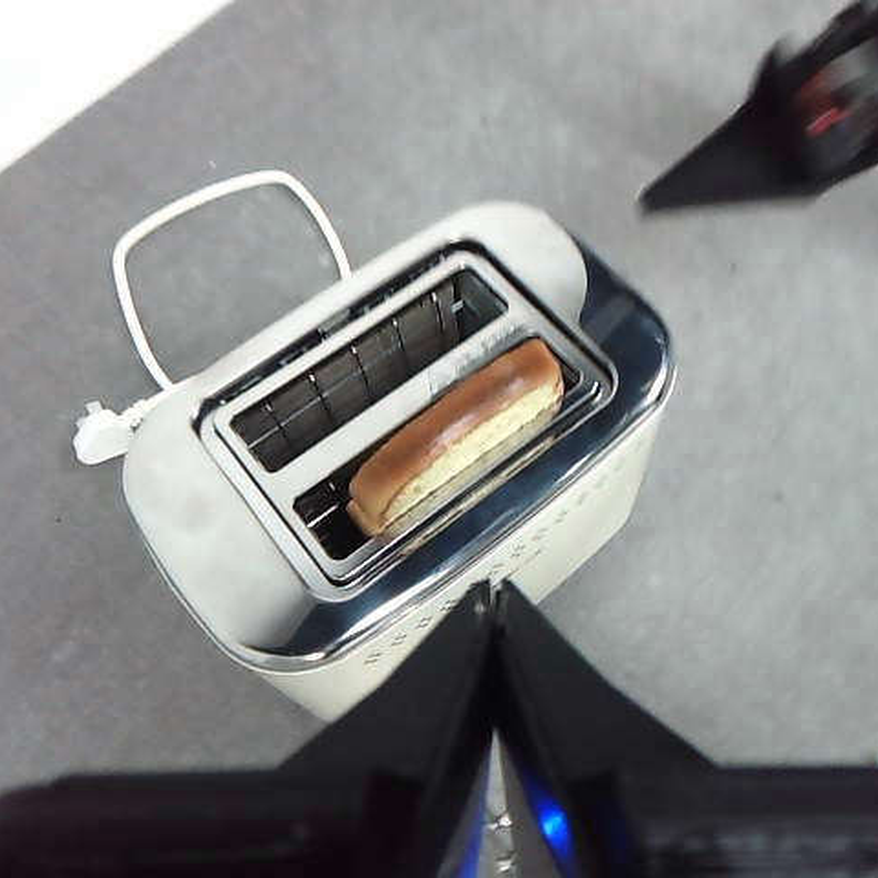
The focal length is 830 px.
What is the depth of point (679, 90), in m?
0.71
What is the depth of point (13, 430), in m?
0.59
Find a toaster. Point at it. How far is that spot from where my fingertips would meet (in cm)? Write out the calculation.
Where the fingertips would meet: pixel (499, 639), depth ≈ 12.3 cm
Toaster: pixel (246, 456), depth ≈ 36.9 cm
Forward = object depth - fingertip depth = 36.9 - 12.3 = 24.6 cm
Right of the fingertips ≈ -11.1 cm
Down from the fingertips ≈ -2.2 cm
Distance = √(forward² + right² + down²) = √(24.6² + (-11.1)² + (-2.2)²) = 27.1 cm
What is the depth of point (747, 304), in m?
0.61
